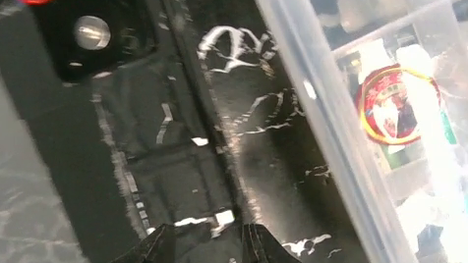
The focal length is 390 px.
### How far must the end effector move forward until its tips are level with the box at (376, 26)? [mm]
126mm

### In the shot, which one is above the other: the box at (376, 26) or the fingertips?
the box at (376, 26)

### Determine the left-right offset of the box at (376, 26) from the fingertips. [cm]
right: 9.4cm

